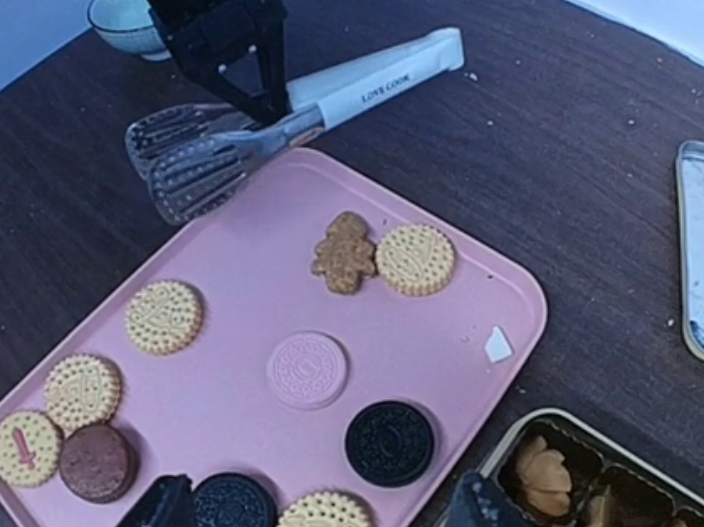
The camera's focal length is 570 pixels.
Starting your eye at the tan cookie at column 26, row 440 in the image and moving it to the round cookie at column 414, row 255, does your gaze move left or right?
(A) right (B) left
(A)
With pixel rows counted downward from the top edge, which has the smaller row number, the tan cookie at column 26, row 440 or the brown cookie at column 343, row 260?
(A) the brown cookie (B) the tan cookie
(A)
Pulling a blind down over this picture from the top, which disappears first: the tan cookie at column 26, row 440 or the brown cookie at column 343, row 260?
(A) the tan cookie (B) the brown cookie
(B)
If a visual-servo error is the tan cookie at column 26, row 440's pixel position minus the brown cookie at column 343, row 260's, does the x part of that error point right or left?
(A) left (B) right
(A)
